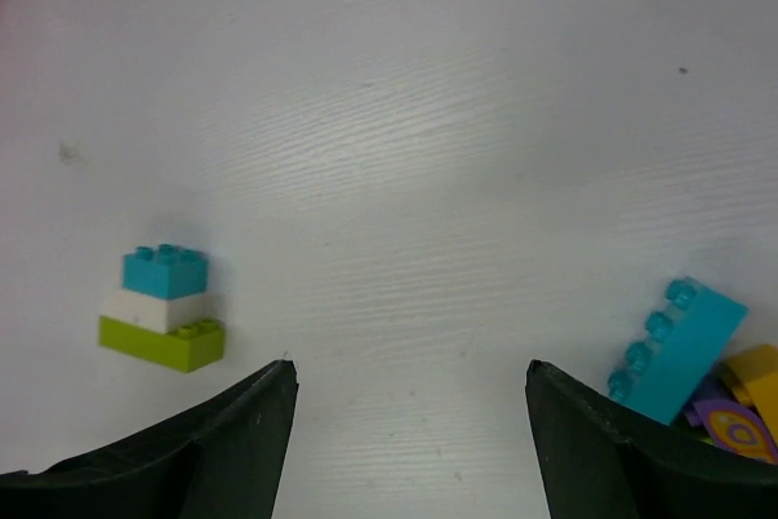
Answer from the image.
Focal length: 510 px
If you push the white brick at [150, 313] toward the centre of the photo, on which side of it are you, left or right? left
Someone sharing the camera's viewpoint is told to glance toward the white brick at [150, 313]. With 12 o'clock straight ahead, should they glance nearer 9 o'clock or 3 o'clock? 9 o'clock
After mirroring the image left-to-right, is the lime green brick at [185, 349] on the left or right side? right
